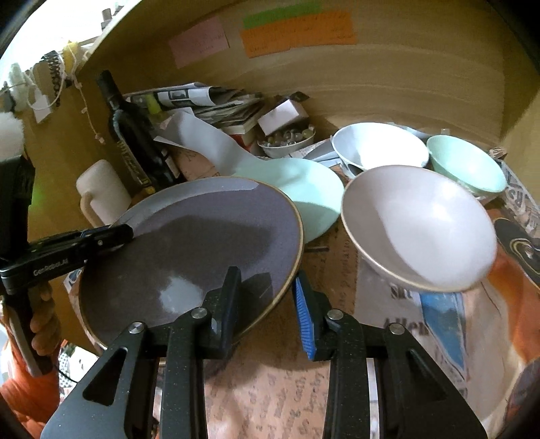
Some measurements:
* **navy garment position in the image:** not in view
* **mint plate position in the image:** [303, 188]
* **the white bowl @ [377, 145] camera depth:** 0.285 metres
